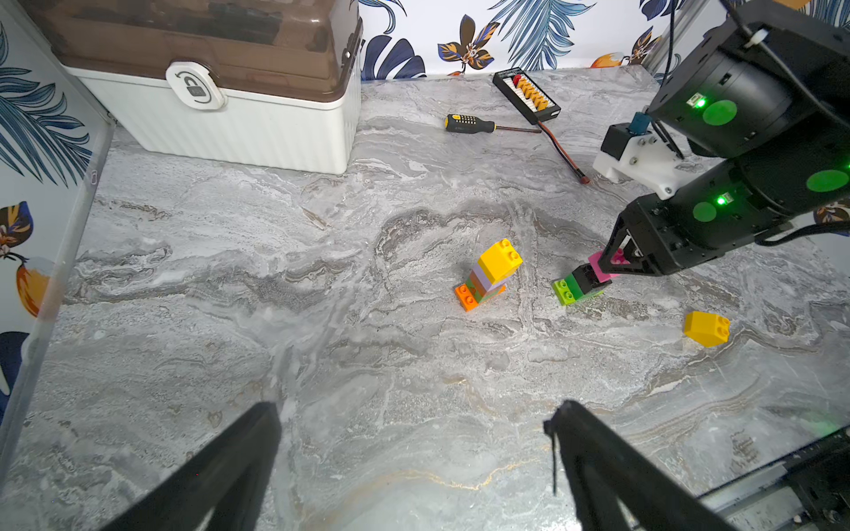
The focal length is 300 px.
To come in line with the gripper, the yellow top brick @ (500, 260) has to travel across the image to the left.
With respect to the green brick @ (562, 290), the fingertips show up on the left side of the frame.
